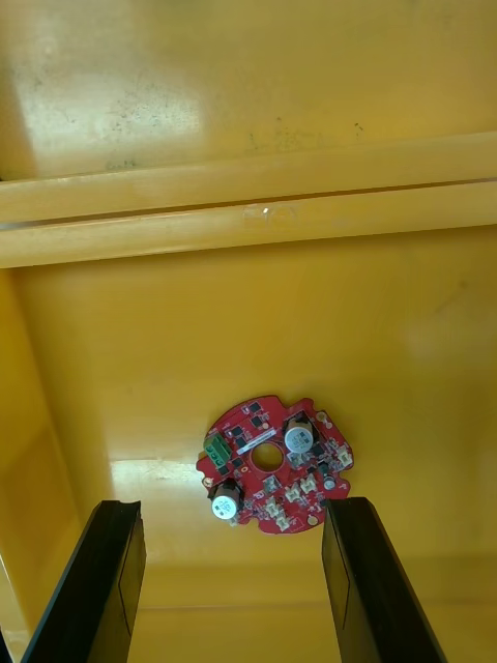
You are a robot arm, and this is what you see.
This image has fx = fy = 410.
Question: How far from the camera would you say pixel x=79, y=195 is?
a: 6 inches b: 13 inches
Answer: a

Question: How far away does pixel x=274, y=394 sit from the point where this was shot?
a: 1 inch b: 3 inches c: 10 inches d: 5 inches
Answer: c

Question: How far away from the viewer does pixel x=40, y=593 sit?
a: 17 inches b: 9 inches
Answer: b

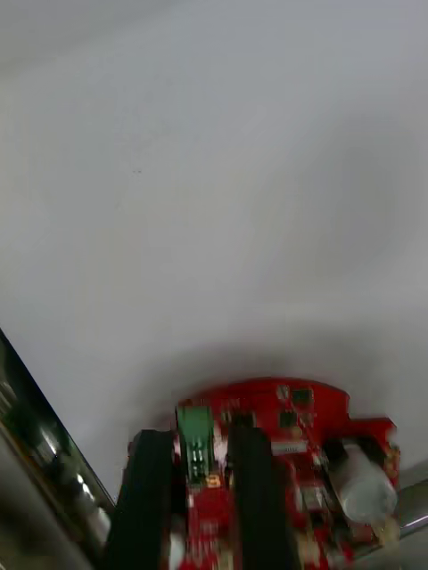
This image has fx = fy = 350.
Question: How far from the camera would you say pixel x=395, y=149 is?
a: 2 inches b: 7 inches c: 1 inch d: 4 inches
Answer: d

Question: How far away does pixel x=20, y=185 sit from the point where this was shot?
a: 2 inches b: 7 inches c: 1 inch d: 4 inches
Answer: d

Question: How far away from the viewer does pixel x=130, y=435 sit?
a: 2 inches b: 5 inches
Answer: b

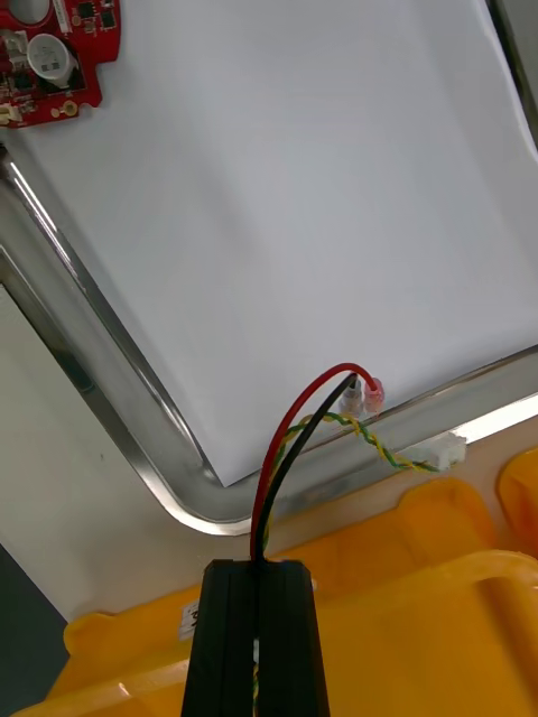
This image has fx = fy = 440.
Question: How far from the camera would you say pixel x=188, y=73 is?
a: 5 inches b: 8 inches c: 3 inches d: 2 inches
Answer: b

Question: How far away does pixel x=400, y=566 sit from the point where this was shot?
a: 15 inches b: 26 inches c: 8 inches
Answer: c

Question: How far away from the viewer does pixel x=221, y=22 sit?
a: 7 inches b: 4 inches c: 2 inches
Answer: a

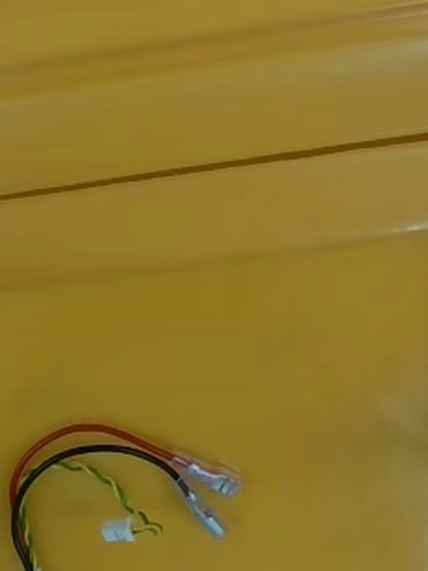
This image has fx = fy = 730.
Question: How far from the camera would you say pixel x=169, y=358 is?
a: 8 inches b: 16 inches
Answer: a

Question: How far away does pixel x=199, y=429 sit from the point where this was shot?
a: 4 inches b: 2 inches c: 8 inches
Answer: c

Question: How far away from the viewer does pixel x=176, y=471 sit?
a: 14 inches b: 8 inches
Answer: b

